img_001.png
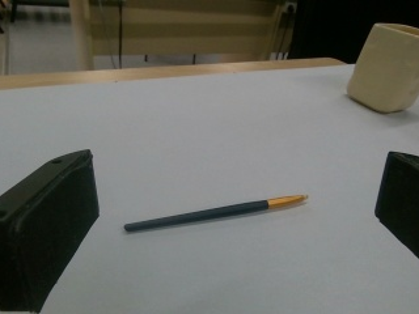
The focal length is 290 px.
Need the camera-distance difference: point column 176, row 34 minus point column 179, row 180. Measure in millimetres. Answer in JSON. {"estimate_mm": 1358}
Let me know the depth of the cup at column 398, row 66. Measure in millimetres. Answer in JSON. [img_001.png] {"estimate_mm": 386}
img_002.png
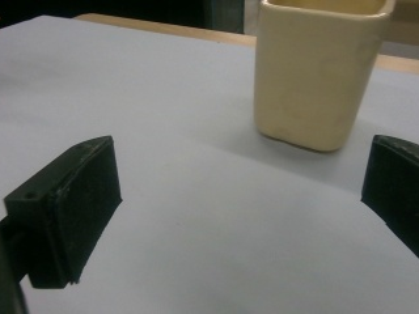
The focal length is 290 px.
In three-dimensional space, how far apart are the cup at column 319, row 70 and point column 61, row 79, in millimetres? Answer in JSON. {"estimate_mm": 328}
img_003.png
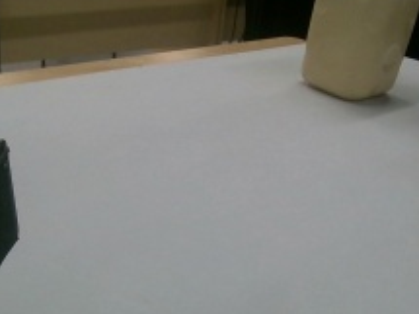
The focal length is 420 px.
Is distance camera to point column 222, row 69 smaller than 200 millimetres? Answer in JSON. {"estimate": false}
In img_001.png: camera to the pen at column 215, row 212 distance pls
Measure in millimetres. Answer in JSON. {"estimate_mm": 213}
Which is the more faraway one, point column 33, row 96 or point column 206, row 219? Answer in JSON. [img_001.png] {"estimate": "point column 33, row 96"}
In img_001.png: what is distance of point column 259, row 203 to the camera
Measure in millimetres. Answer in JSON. {"estimate_mm": 226}
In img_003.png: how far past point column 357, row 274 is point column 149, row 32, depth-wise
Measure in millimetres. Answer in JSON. {"estimate_mm": 1580}
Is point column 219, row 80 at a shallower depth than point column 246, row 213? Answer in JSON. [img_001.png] {"estimate": false}
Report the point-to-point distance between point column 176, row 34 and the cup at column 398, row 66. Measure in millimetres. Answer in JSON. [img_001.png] {"estimate_mm": 1415}
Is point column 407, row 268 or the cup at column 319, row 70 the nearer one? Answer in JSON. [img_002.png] {"estimate": "point column 407, row 268"}
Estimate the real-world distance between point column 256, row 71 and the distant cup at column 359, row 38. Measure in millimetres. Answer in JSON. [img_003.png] {"estimate_mm": 131}
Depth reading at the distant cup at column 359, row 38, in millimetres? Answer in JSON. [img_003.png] {"estimate_mm": 422}
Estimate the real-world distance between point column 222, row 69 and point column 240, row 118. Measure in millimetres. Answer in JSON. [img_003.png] {"estimate_mm": 141}
